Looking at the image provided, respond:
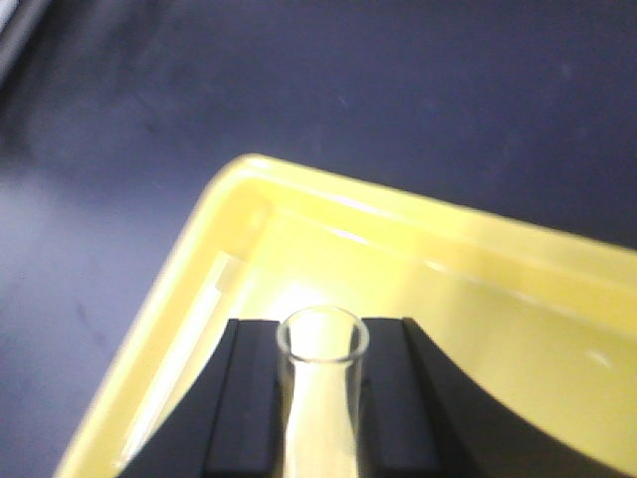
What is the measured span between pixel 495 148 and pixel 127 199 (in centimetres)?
34.5

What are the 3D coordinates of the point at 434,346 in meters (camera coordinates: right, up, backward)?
(0.023, -0.024, -0.098)

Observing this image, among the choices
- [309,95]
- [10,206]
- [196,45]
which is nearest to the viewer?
[309,95]

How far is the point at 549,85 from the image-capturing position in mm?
248

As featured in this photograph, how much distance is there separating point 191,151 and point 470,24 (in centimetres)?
24.8

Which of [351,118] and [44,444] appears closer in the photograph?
[351,118]

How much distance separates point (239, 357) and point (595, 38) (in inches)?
9.49

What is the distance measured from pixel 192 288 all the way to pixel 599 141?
0.794 ft

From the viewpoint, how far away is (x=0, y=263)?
59.1 cm

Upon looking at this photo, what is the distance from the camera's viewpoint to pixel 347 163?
30.8cm

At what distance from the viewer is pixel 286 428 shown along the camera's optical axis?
8.7 cm

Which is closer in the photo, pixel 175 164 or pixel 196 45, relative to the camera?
pixel 175 164

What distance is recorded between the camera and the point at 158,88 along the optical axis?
51.4 centimetres

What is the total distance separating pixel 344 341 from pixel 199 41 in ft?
1.523

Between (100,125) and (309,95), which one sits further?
(100,125)

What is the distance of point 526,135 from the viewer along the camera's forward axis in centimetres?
24.3

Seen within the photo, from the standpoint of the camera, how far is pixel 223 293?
1.065 ft

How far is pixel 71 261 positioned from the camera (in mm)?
487

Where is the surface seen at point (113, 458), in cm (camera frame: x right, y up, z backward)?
(-12.9, -14.7, -31.4)

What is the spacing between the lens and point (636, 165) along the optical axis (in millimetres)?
207

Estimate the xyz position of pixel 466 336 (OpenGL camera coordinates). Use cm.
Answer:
(6.7, -5.0, -22.4)

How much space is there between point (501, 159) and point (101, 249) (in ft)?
1.206

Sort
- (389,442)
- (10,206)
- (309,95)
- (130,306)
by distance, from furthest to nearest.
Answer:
(10,206)
(130,306)
(309,95)
(389,442)
